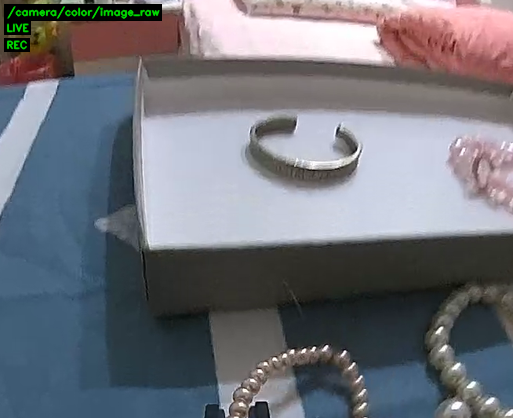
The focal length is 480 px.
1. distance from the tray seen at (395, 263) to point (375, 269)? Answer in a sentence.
That's roughly 0.8 cm.
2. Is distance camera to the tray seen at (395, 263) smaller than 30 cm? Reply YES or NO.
YES.
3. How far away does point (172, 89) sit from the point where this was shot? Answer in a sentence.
It's roughly 32.9 cm from the lens.
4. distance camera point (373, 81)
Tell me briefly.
36.1 cm.
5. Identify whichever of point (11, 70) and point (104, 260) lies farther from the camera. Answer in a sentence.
Point (11, 70) is the farther one.
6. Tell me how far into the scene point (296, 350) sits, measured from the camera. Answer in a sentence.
Its depth is about 16.9 cm.
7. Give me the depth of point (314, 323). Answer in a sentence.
Point (314, 323) sits about 18.5 cm away.
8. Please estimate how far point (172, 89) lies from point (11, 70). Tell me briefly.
Around 173.7 cm.
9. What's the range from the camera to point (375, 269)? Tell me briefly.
Somewhere near 18.6 cm.
